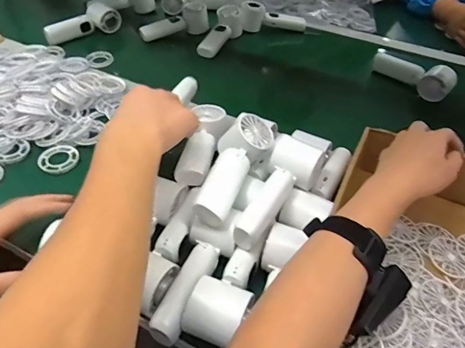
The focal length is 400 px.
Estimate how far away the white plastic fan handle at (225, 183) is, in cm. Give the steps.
Edges: (241, 148), (205, 224)
Physical span ≈ 9.8 cm
Span in pixels = sqrt((241 - 205)^2 + (224 - 148)^2) = 84 px
Depth = focal length * physical span / span in pixels = 400 * 9.8 / 84 = 46.7 cm
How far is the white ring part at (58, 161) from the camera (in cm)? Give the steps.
Edges: (36, 160), (79, 159)
Physical span ≈ 6.1 cm
Span in pixels = sqrt((79 - 36)^2 + (160 - 159)^2) = 43 px
Depth = focal length * physical span / span in pixels = 400 * 6.1 / 43 = 56.7 cm
